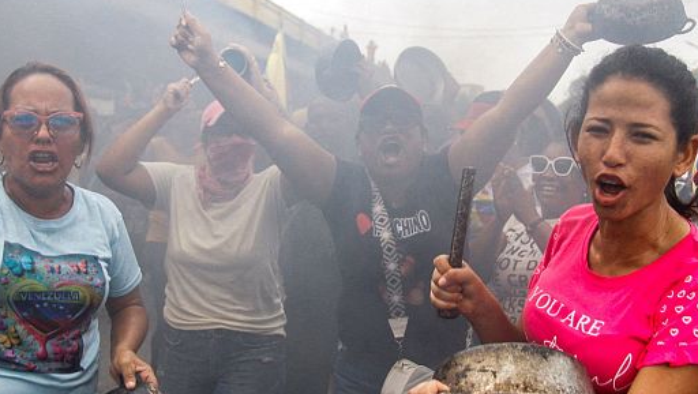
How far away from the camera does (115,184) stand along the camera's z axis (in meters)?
3.66

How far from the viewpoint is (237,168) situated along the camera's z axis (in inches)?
149

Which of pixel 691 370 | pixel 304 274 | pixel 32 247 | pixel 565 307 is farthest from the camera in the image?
pixel 304 274

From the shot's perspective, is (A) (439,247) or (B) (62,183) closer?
(B) (62,183)

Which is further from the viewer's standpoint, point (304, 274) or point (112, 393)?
point (304, 274)

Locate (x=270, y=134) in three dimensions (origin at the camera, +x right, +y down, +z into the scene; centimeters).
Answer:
(-31, -25, 306)

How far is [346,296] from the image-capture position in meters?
3.18

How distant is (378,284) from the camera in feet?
10.1

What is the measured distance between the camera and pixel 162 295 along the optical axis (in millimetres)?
5303

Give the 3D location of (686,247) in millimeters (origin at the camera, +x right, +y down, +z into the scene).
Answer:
(735, 111, 1668)

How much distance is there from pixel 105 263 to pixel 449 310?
124 centimetres

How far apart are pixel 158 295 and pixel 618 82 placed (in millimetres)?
4241

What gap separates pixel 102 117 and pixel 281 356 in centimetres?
774

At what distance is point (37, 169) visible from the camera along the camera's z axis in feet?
8.06

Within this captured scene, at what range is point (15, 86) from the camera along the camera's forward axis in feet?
8.44

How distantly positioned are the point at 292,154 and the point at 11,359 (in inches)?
51.3

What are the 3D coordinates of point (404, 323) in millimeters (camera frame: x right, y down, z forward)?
(217, 501, 2996)

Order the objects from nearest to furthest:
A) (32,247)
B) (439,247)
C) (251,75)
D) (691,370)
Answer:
(691,370)
(32,247)
(439,247)
(251,75)

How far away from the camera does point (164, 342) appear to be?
3868mm

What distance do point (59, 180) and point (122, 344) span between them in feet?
1.99

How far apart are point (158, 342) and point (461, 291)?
9.16 feet

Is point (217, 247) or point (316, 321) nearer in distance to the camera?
point (217, 247)

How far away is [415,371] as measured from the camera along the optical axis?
8.84 ft
